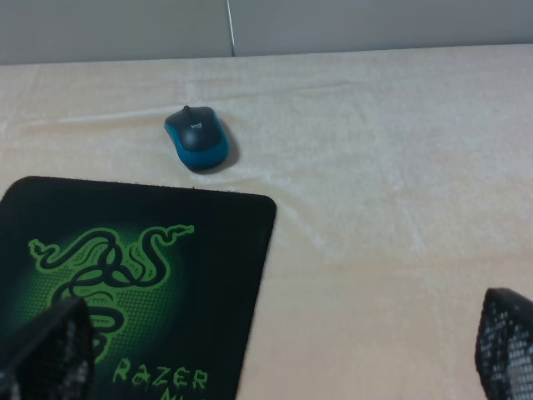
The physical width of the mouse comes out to 5 centimetres.
